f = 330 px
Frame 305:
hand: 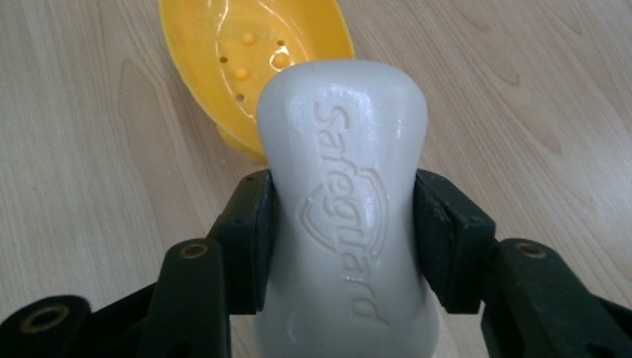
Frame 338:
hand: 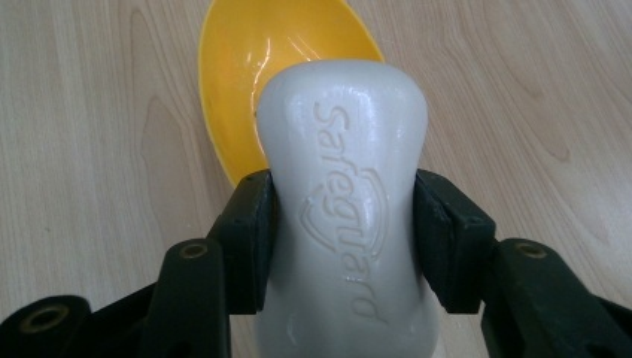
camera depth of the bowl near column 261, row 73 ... 15 centimetres
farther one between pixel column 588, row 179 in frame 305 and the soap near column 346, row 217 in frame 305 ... pixel column 588, row 179 in frame 305
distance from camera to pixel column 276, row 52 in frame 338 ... 16 centimetres
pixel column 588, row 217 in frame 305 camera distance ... 19 centimetres
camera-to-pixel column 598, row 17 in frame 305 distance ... 22 centimetres
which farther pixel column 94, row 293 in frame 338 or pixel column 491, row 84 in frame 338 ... pixel column 491, row 84 in frame 338
